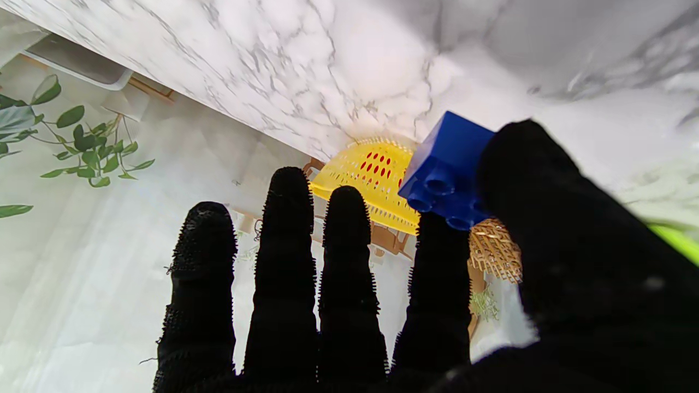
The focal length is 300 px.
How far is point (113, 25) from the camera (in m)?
0.290
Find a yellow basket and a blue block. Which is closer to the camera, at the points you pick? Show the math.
Yellow basket: at (367, 167), depth ~ 28.8 cm
Blue block: at (438, 190), depth ~ 8.8 cm
Comparison: 8.8 < 28.8
Closer: blue block
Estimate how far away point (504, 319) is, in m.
1.230
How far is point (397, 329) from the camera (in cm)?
95.8
